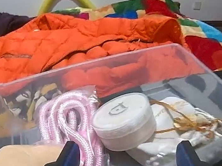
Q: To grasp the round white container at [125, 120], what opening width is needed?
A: Around 2.3 in across.
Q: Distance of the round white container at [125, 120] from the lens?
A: Roughly 7.0 in.
